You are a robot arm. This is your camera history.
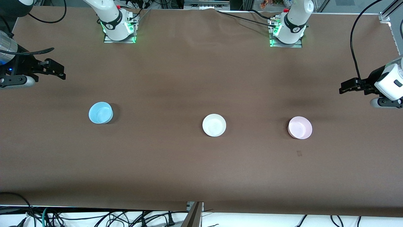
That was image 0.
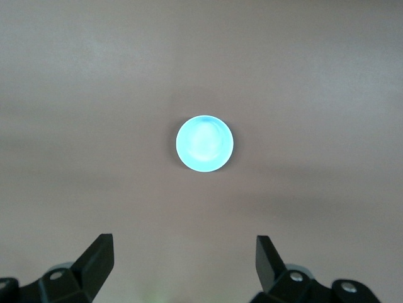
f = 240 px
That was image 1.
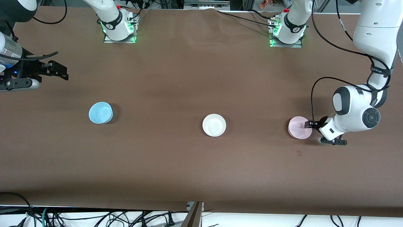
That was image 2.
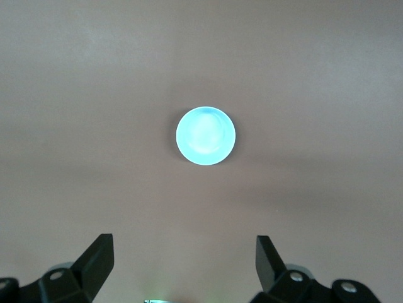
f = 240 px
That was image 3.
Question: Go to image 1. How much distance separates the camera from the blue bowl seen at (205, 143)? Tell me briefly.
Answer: Somewhere near 54.2 cm.

